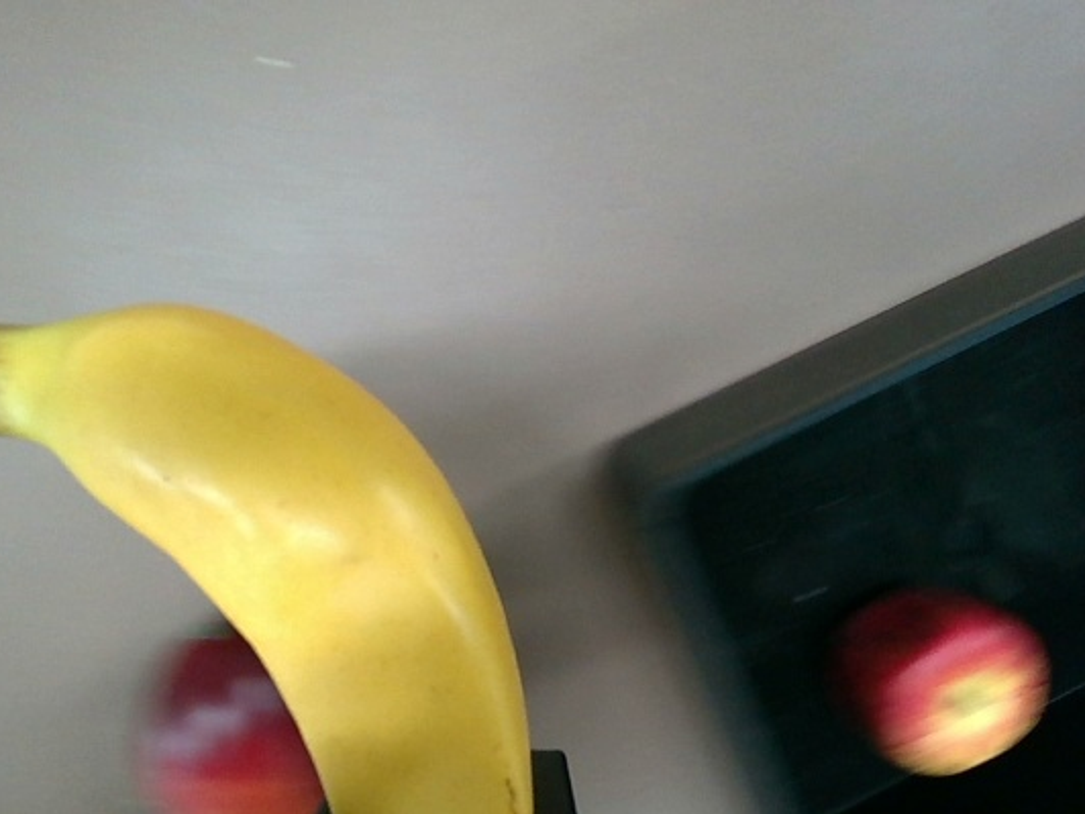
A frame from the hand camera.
- Assuming identical actual sizes, which would cover more pixels: the elongated red fruit located at (x=211, y=745) or the banana located at (x=335, y=570)?
= the banana
- Scanning the image right to left, which of the elongated red fruit located at (x=211, y=745) or the apple located at (x=941, y=678) would the arm reach last?
= the elongated red fruit
- Which way, right or left, should the robot turn its wrist to bring the apple located at (x=941, y=678) to the middle of the picture?
= right
- With the gripper at the image centre, which of its sides is less likely to bump the elongated red fruit located at (x=211, y=745), left or right?
= right
